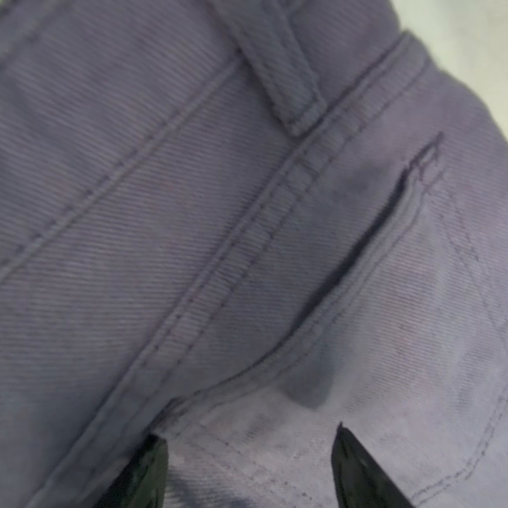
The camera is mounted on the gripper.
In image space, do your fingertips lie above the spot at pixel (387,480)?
Yes.
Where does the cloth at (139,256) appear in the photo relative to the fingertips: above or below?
In the photo, the cloth at (139,256) is above the fingertips.
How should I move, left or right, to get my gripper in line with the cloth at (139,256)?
To bring the tool in line with the cloth at (139,256), nudge it left.
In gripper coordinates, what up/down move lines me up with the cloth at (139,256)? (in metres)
The gripper's vertical error to the cloth at (139,256), expressed in its own frame, is 0.054 m up.
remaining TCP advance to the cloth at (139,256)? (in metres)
Moving straight along its axis, the tool tip reaches the level of the cloth at (139,256) after 0.010 m.
